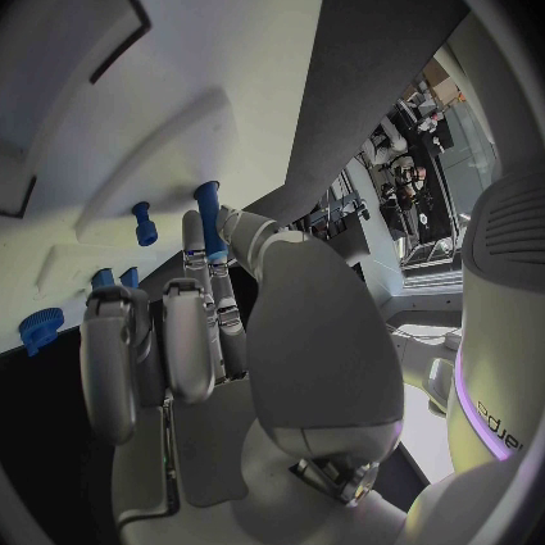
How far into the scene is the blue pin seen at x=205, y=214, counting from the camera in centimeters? 11.2
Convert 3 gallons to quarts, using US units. 12 quarts
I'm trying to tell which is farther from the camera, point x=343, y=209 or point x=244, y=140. point x=343, y=209
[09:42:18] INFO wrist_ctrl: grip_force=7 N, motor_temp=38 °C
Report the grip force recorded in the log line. 7 N
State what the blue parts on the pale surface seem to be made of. They seem to be made of plastic.
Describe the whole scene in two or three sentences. A grey and white robotic hand reaches towards a pale surface with several blue parts on it, and its fingers are around one of them. A white robot arm with a glowing purple band is on the right. A cluttered workspace is visible in the background.
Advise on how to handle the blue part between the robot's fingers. Pinch it gently around its sides.
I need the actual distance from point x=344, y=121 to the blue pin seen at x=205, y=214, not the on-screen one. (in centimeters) 16.1
